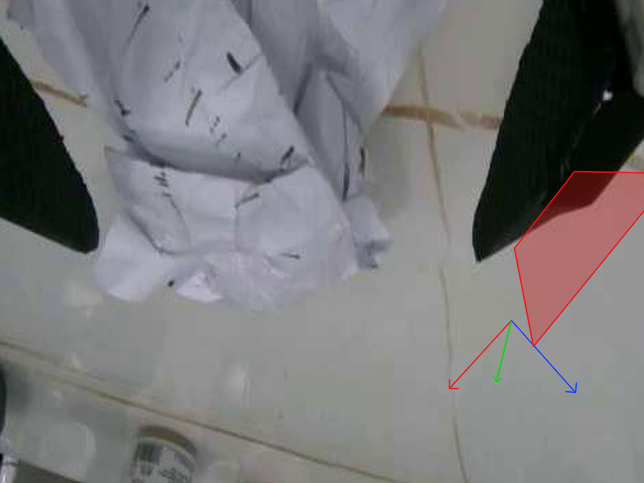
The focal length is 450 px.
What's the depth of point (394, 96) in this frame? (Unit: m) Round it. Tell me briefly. Looks like 0.16 metres.
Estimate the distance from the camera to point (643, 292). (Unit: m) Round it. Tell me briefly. Looks like 0.20 metres.
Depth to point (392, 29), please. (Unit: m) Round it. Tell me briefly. Somewhere near 0.14 metres.
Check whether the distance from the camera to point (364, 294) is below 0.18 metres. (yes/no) no
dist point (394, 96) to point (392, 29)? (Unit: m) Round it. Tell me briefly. Somewhere around 0.02 metres.
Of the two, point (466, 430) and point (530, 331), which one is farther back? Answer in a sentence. Point (466, 430), it's more distant.
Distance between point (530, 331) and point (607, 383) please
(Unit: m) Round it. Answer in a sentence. The distance is about 0.06 metres.
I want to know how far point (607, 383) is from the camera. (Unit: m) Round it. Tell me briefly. Looks like 0.24 metres.
